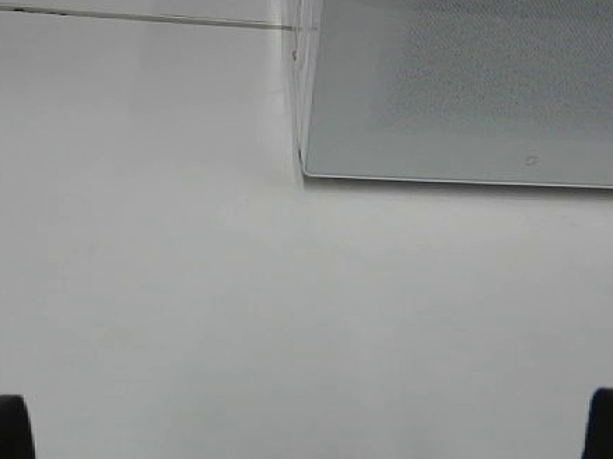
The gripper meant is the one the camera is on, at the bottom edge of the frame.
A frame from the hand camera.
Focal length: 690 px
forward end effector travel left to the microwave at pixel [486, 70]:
14.6 inches.
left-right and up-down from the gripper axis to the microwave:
Right: 4.7 inches, up: 1.1 inches.
